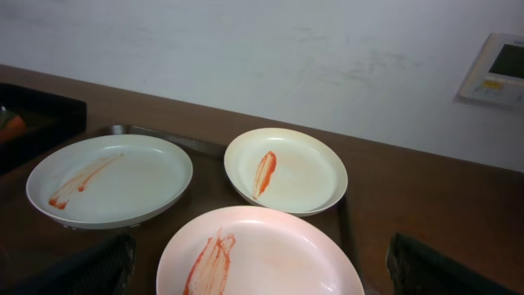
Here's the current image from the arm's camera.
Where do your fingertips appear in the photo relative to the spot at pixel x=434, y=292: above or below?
above

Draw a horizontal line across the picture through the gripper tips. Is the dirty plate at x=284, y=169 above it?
yes

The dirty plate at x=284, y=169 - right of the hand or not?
yes

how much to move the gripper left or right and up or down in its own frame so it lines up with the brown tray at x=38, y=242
0.218 m left; 0.123 m down

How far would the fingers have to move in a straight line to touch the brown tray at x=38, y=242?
0.279 m

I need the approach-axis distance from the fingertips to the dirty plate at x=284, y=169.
0.296 m

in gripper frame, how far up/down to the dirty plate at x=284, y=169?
0.136 m down

